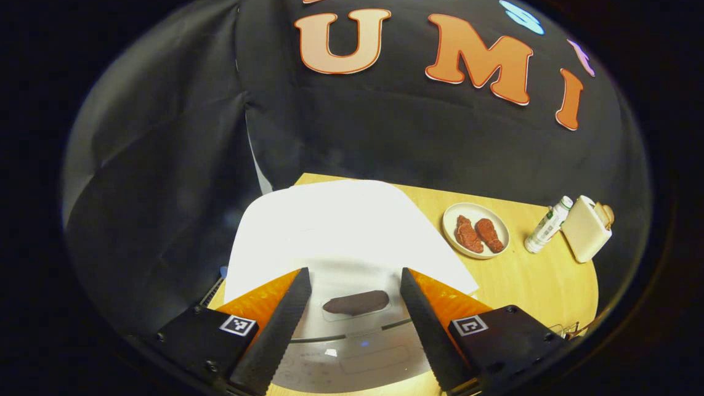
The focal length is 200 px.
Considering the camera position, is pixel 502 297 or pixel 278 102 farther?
pixel 278 102

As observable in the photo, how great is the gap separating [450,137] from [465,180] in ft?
0.617

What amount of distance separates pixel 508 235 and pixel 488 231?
0.062 meters

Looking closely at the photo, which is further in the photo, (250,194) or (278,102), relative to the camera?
(250,194)

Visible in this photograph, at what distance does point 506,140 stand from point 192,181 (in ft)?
3.438

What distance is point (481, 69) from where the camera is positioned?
0.350m

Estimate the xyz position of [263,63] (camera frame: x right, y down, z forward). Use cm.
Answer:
(-32.1, -54.5, 49.1)

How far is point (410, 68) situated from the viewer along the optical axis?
420mm

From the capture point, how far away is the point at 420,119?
0.519m

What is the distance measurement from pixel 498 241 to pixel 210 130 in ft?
3.103

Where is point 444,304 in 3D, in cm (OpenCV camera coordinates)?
(5.4, 7.1, 9.1)

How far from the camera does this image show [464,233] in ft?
1.332

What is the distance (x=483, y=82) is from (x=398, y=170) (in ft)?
1.470

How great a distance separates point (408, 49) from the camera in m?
0.380

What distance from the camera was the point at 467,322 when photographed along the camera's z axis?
0.203 ft

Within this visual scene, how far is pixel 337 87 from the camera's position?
514 mm

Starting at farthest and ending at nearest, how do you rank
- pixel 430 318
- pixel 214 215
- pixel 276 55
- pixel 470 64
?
pixel 214 215 → pixel 276 55 → pixel 470 64 → pixel 430 318

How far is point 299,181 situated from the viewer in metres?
0.621

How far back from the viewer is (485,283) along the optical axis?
29.4 cm

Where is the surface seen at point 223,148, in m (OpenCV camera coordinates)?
(-0.484, -0.210, 0.603)

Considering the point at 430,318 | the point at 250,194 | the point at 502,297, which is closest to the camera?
the point at 430,318

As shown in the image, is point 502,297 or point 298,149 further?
point 298,149

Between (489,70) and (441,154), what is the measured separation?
0.364 metres
